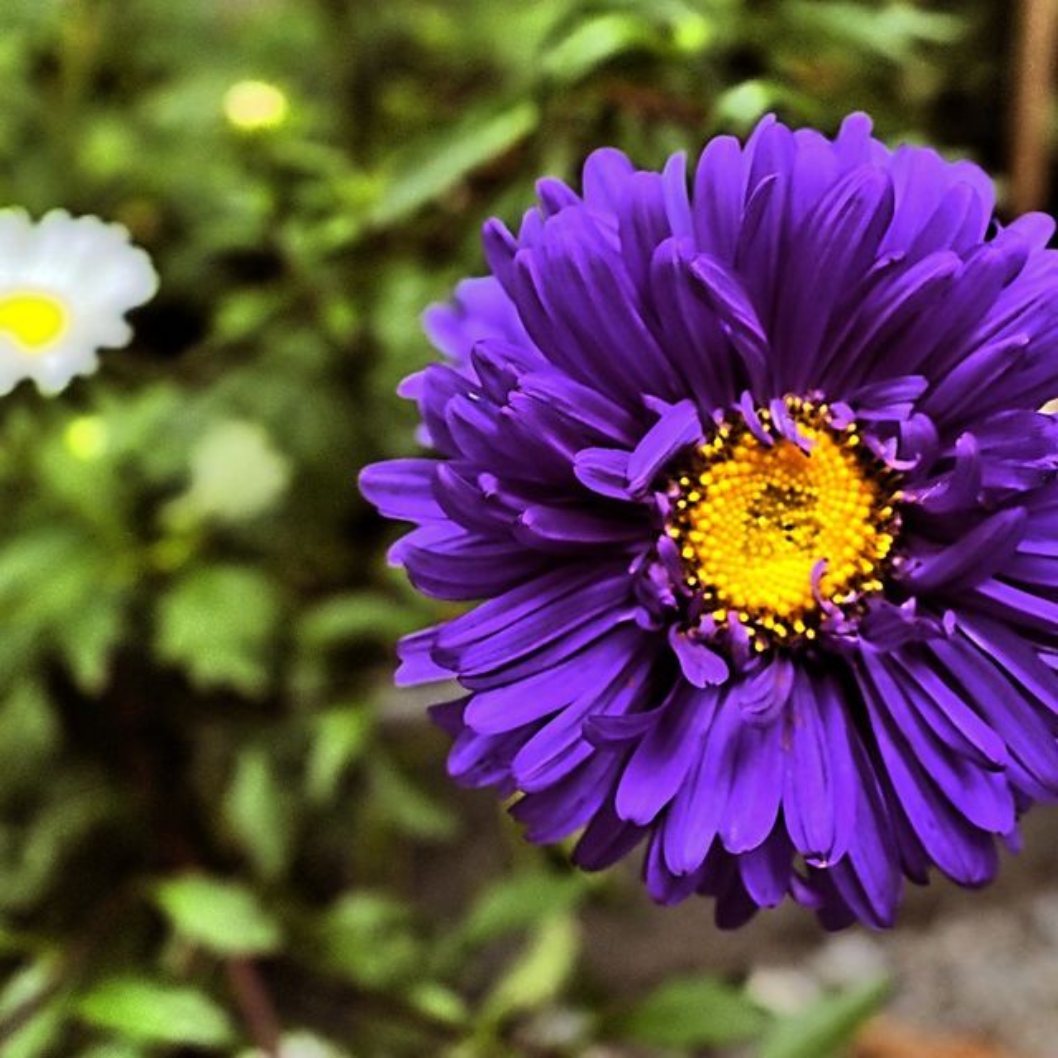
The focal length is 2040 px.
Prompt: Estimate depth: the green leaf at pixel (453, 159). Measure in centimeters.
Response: 36.8 cm.

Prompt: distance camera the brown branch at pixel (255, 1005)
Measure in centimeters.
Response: 36.3 cm.

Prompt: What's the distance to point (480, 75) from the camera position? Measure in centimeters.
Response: 47.6 cm.

